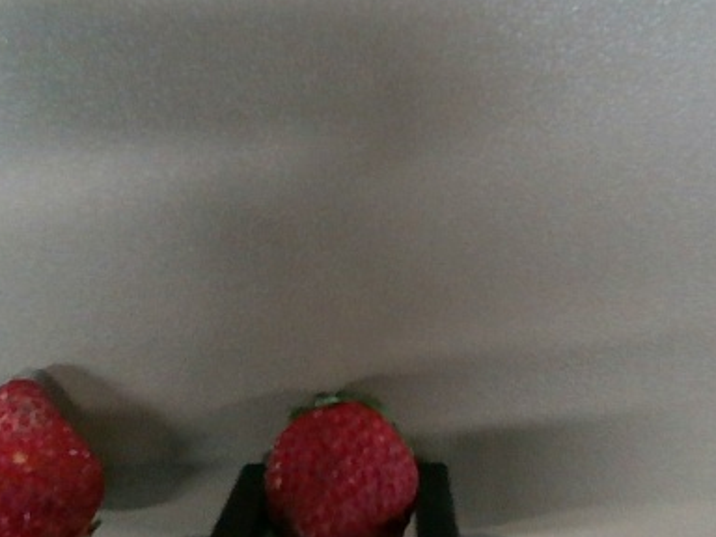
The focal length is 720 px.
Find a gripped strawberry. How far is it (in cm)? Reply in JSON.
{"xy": [340, 496], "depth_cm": 13.7}
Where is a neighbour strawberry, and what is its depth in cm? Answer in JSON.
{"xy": [17, 472], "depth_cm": 13.8}
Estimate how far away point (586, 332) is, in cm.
14.7
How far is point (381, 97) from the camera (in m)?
0.132
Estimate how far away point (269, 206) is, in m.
0.140
